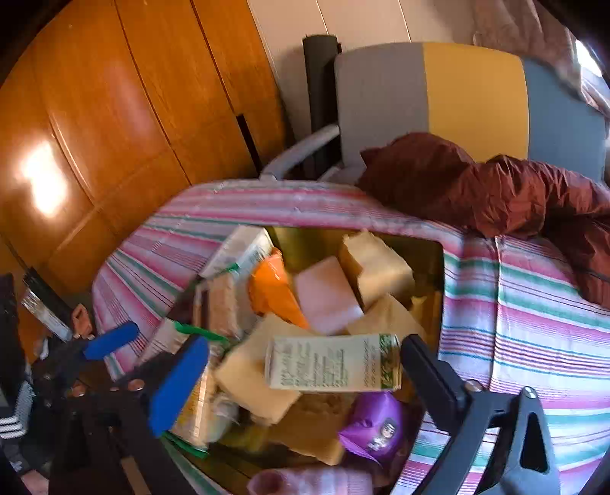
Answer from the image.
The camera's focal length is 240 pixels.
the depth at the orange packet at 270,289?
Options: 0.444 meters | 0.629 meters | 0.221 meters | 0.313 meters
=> 0.221 meters
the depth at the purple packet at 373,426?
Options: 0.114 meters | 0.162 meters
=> 0.114 meters
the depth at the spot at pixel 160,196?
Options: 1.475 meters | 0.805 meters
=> 0.805 meters
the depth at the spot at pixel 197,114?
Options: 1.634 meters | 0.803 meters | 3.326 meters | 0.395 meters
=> 0.803 meters
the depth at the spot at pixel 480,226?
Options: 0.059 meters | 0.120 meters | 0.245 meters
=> 0.245 meters
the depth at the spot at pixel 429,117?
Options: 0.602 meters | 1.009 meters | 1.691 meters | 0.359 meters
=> 0.602 meters
